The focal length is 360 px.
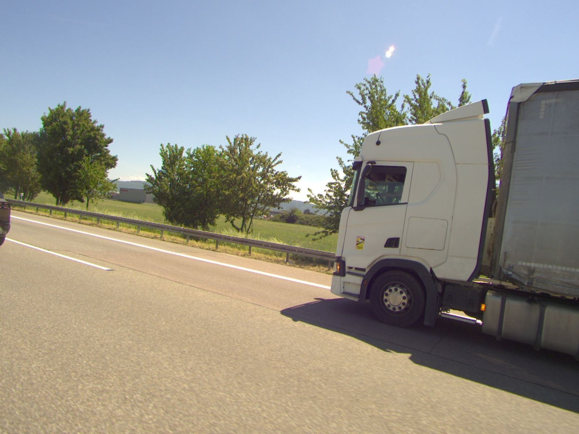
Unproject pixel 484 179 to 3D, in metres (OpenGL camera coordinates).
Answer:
(3.18, 0.59, -5.81)

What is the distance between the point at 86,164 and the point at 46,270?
30.2 metres

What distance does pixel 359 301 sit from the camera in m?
8.37

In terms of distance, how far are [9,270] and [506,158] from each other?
905 centimetres

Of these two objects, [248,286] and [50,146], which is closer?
[248,286]

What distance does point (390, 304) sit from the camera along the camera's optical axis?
21.0 feet

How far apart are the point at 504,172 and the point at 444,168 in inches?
35.7

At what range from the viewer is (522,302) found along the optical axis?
574cm

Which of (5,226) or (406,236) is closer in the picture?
(406,236)

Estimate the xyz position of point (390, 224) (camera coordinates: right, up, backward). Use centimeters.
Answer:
(186, -14, -654)

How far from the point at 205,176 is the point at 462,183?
1962cm

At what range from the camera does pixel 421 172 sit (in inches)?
252

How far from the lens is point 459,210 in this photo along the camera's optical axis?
5943mm

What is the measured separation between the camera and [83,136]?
34797 millimetres

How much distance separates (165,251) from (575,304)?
1248 cm

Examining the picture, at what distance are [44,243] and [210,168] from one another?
47.6 ft

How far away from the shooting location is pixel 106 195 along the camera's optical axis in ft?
118

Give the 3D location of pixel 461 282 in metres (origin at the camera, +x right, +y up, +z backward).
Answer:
(2.81, -1.04, -5.79)

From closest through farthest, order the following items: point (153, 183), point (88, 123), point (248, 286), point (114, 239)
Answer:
point (248, 286), point (114, 239), point (153, 183), point (88, 123)

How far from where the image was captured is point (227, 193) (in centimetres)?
2072

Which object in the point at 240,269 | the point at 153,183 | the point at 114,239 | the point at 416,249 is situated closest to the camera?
the point at 416,249

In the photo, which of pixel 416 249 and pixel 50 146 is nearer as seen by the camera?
pixel 416 249

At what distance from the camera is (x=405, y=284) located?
6209 millimetres
